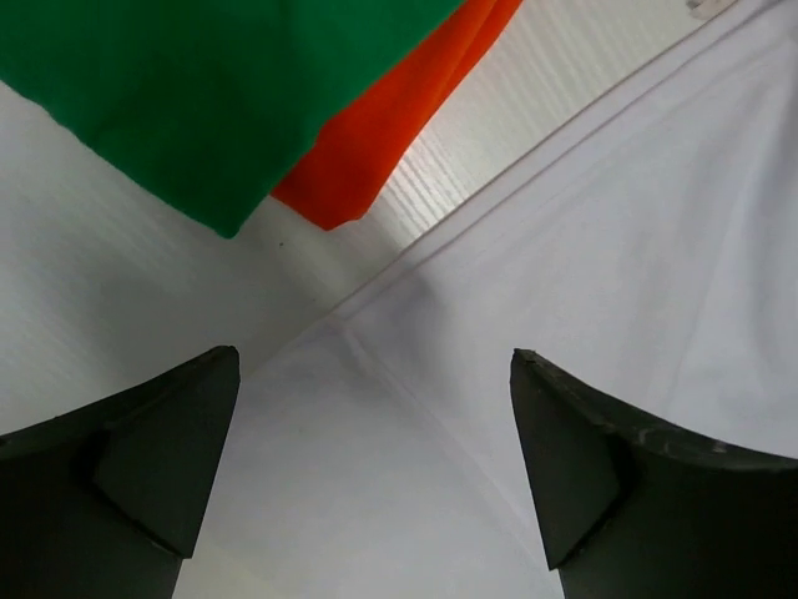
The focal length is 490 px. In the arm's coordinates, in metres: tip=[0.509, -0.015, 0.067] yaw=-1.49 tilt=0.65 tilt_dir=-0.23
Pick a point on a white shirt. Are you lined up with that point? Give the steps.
White shirt: at (600, 250)
Where the gripper would land, going straight down: (349, 313)
Error right in the picture ≈ 0.107 m
Error up in the picture ≈ 0.022 m
Picture right, in the arm's axes = (cos(yaw), sin(yaw)) = (cos(-1.49), sin(-1.49)) = (0.081, -0.997)
Picture up, in the arm's axes = (-sin(yaw), cos(yaw)) = (0.997, 0.081)
Move = error right * picture right + error up * picture up = 0.107 * (0.081, -0.997) + 0.022 * (0.997, 0.081) = (0.031, -0.105) m
Goal = tip + move = (0.509, -0.015) + (0.031, -0.105) = (0.540, -0.120) m
Length of the move = sqrt(0.031^2 + (-0.105)^2) = 0.109 m
Lined up (within 0.02 m)? 0.109 >= 0.02, so no
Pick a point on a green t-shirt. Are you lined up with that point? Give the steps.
Green t-shirt: at (187, 87)
Where the gripper would land, going straight down: (349, 313)
Error right in the picture ≈ -0.045 m
Error up in the picture ≈ 0.075 m
Picture right, in the arm's axes = (cos(yaw), sin(yaw)) = (cos(-1.49), sin(-1.49)) = (0.081, -0.997)
Picture up, in the arm's axes = (-sin(yaw), cos(yaw)) = (0.997, 0.081)
Move = error right * picture right + error up * picture up = -0.045 * (0.081, -0.997) + 0.075 * (0.997, 0.081) = (0.071, 0.051) m
Goal = tip + move = (0.509, -0.015) + (0.071, 0.051) = (0.580, 0.036) m
Length of the move = sqrt(0.071^2 + 0.051^2) = 0.087 m
Lined up (within 0.02 m)? 0.087 >= 0.02, so no
